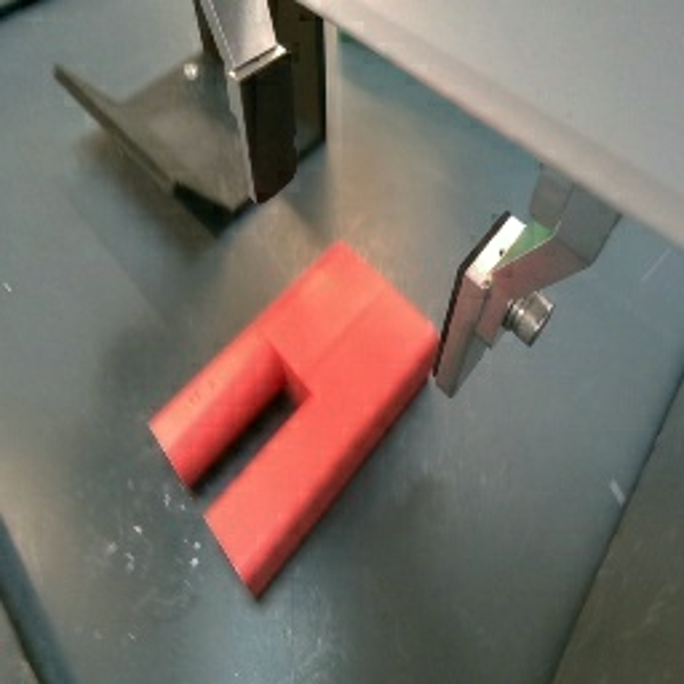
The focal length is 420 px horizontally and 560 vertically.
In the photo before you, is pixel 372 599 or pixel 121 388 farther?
pixel 121 388

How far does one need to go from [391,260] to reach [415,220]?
0.027m

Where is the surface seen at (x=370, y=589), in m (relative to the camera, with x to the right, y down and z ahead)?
(0.013, 0.067, 0.149)

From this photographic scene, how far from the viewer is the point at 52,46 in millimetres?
325

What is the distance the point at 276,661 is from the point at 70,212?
21.7 cm

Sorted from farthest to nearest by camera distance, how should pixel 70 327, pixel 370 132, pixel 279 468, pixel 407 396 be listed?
pixel 370 132, pixel 70 327, pixel 407 396, pixel 279 468

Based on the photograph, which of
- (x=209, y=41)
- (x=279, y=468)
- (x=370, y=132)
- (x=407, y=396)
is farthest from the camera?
(x=209, y=41)

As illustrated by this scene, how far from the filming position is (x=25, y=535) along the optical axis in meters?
0.160

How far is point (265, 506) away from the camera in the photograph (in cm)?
13.9

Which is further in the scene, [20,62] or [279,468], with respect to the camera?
[20,62]

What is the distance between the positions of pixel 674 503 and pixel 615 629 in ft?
0.137

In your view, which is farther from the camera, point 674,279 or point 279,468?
point 674,279

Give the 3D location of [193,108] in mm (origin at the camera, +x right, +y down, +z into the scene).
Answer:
(-92, -114, 270)

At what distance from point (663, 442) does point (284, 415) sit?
0.151m

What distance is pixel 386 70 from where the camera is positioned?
29.9 centimetres

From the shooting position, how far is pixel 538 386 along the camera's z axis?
18.4cm

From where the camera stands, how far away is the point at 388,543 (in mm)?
156

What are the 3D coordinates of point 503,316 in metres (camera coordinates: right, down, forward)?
(0.047, -0.005, 0.115)

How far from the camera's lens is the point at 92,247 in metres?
0.228

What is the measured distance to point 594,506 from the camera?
16.0 cm

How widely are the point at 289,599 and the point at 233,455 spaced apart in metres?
0.049

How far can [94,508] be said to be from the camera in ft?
0.537

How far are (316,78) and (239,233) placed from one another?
81mm
